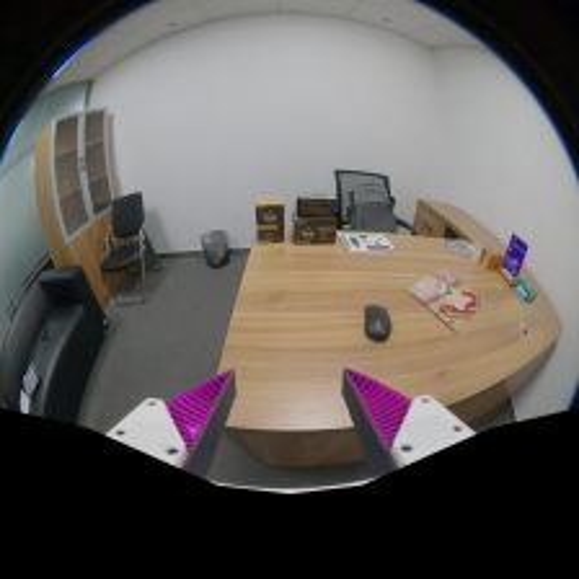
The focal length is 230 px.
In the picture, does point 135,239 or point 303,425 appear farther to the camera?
point 135,239

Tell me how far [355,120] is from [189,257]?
2055mm

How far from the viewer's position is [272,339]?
466 millimetres

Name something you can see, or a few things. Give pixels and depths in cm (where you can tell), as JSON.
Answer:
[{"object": "bin", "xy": [215, 249], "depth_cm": 195.8}, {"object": "black office chair", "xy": [365, 197], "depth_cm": 135.9}, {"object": "purple box", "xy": [515, 257]}, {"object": "wooden table", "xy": [298, 332], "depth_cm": 48.4}, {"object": "small dark mouse", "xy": [378, 324], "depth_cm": 45.5}]

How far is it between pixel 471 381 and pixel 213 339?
1.401 m

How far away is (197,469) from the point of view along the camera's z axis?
65 mm

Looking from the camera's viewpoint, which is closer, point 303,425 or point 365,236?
point 303,425

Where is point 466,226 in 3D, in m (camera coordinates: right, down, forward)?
(1.160, -0.409, 1.095)

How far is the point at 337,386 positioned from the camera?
1.242ft

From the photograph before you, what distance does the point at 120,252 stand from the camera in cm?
156.4

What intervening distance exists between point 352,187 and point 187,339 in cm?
150.5

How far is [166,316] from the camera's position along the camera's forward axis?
1.554 m

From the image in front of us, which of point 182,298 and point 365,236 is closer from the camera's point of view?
point 365,236

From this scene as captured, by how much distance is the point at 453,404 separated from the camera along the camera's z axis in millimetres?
322

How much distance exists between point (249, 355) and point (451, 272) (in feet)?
2.410

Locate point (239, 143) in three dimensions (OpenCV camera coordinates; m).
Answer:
(-0.414, -1.182, 1.536)

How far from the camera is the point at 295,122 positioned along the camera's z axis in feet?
4.704

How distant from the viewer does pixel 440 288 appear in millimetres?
596
